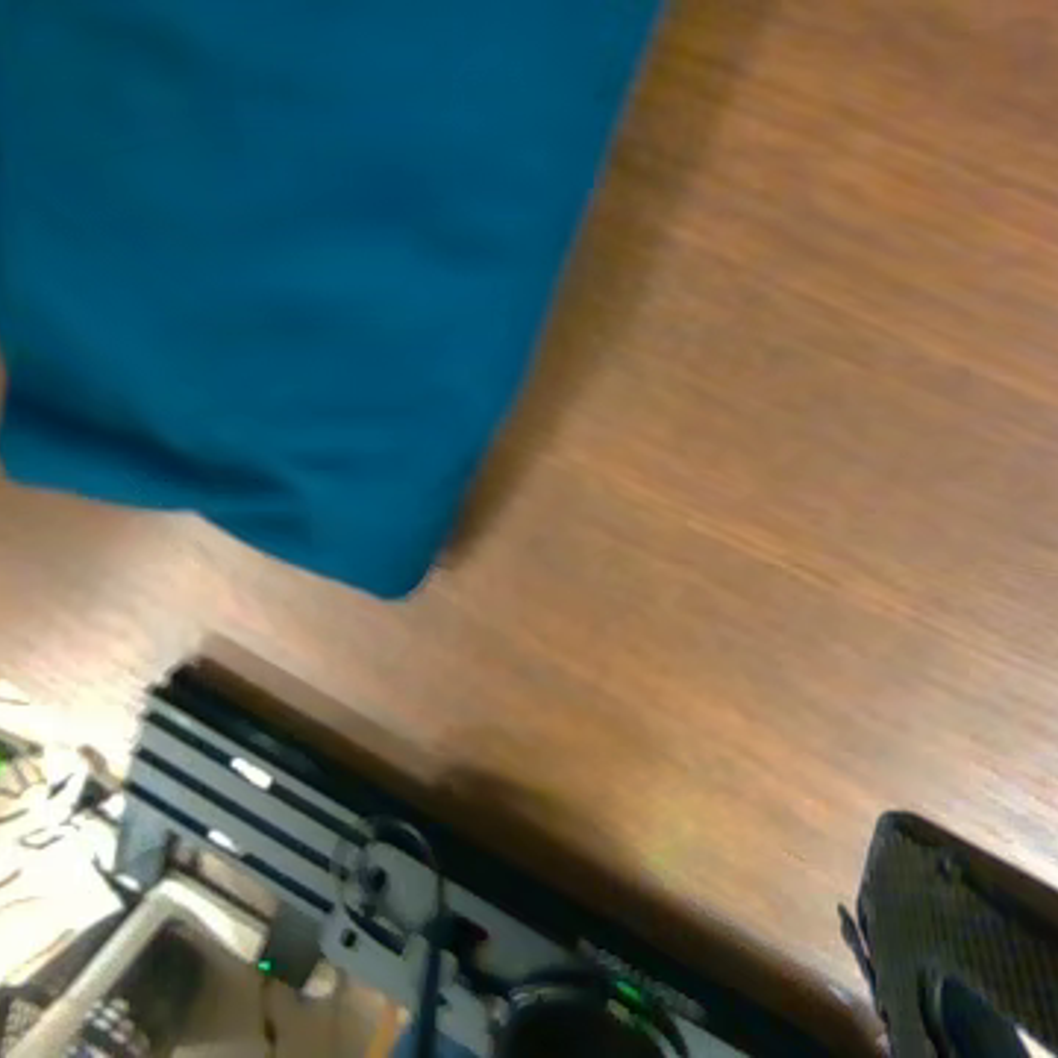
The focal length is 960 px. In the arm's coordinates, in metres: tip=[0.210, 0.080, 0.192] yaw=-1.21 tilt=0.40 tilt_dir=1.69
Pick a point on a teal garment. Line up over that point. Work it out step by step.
Teal garment: pixel (271, 189)
Going straight down, the gripper lands at: (681, 419)
Offset right in the picture ~ -0.103 m
Offset up in the picture ~ 0.060 m
Picture right, in the arm's axes = (cos(yaw), sin(yaw)) = (cos(-1.21), sin(-1.21)) = (0.353, -0.936)
Picture up, in the arm's axes = (-sin(yaw), cos(yaw)) = (0.936, 0.353)
Move = offset right * picture right + offset up * picture up = -0.103 * (0.353, -0.936) + 0.060 * (0.936, 0.353) = (0.020, 0.118) m
New position = tip + move = (0.210, 0.080) + (0.020, 0.118) = (0.230, 0.198) m
Length of the move = sqrt(0.020**2 + 0.118**2) = 0.120 m
Lined up to begin with (within 0.02 m)? 0.120 >= 0.02, so no
